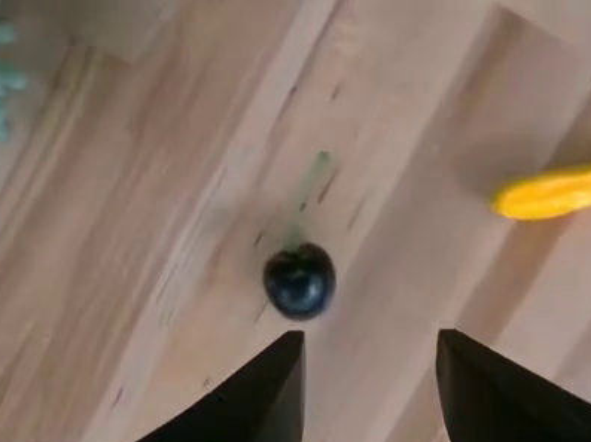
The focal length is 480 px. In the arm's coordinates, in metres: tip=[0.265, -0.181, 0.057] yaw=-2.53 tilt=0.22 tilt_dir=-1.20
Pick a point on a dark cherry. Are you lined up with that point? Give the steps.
Dark cherry: at (298, 268)
Going straight down, the gripper lands at: (352, 292)
Gap right in the picture ≈ -0.019 m
Gap up in the picture ≈ 0.012 m
Picture right, in the arm's axes = (cos(yaw), sin(yaw)) = (cos(-2.53), sin(-2.53)) = (-0.819, -0.574)
Picture up, in the arm's axes = (-sin(yaw), cos(yaw)) = (0.574, -0.819)
Move = gap right · picture right + gap up · picture up = -0.019 · (-0.819, -0.574) + 0.012 · (0.574, -0.819) = (0.022, 0.001) m
New position = tip + move = (0.265, -0.181) + (0.022, 0.001) = (0.287, -0.180) m
Length of the move = √(0.022² + 0.001²) = 0.022 m
Lined up (within 0.02 m)? 0.022 ≥ 0.02, so no
